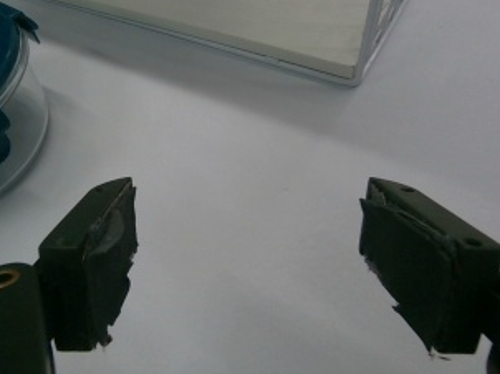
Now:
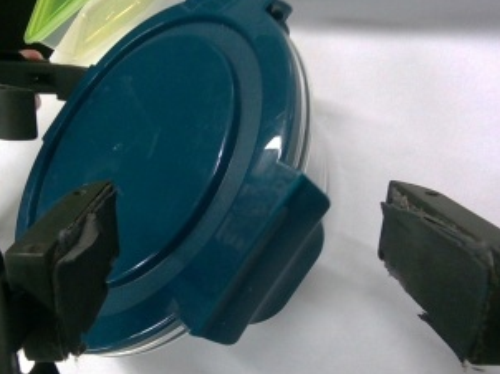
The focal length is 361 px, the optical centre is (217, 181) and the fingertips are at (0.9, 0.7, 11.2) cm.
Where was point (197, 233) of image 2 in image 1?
out of view
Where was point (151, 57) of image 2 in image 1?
out of view
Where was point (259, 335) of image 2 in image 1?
out of view
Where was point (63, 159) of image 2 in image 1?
out of view
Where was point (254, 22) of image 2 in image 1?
[4, 23]
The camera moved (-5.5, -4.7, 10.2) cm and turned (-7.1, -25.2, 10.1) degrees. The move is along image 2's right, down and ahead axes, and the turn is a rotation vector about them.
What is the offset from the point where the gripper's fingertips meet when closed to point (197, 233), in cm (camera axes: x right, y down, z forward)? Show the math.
Match in image 1: out of view, so can't triangulate
Depth by eye ~ 10.7 cm
Right of the camera = (x - centre x) * depth / focal length = (197 - 217) * 10.7 / 361 = -0.6 cm
Down from the camera = (y - centre y) * depth / focal length = (233 - 181) * 10.7 / 361 = 1.5 cm
From the fingertips = (right, down, depth) - fingertips = (-0.6, 1.5, 10.7) - (0.9, 0.7, 11.2) = (-1.5, 0.8, -0.5) cm
Between the fingers? yes
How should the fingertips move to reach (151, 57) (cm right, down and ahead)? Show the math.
Match in image 1: out of view, so can't triangulate
Depth by eye ~ 15.9 cm
Right of the camera = (x - centre x) * depth / focal length = (151 - 217) * 15.9 / 361 = -2.9 cm
Down from the camera = (y - centre y) * depth / focal length = (57 - 181) * 15.9 / 361 = -5.5 cm
From the fingertips = (right, down, depth) - fingertips = (-2.9, -5.5, 15.9) - (0.9, 0.7, 11.2) = (-3.8, -6.2, 4.7) cm
Between the fingers? no
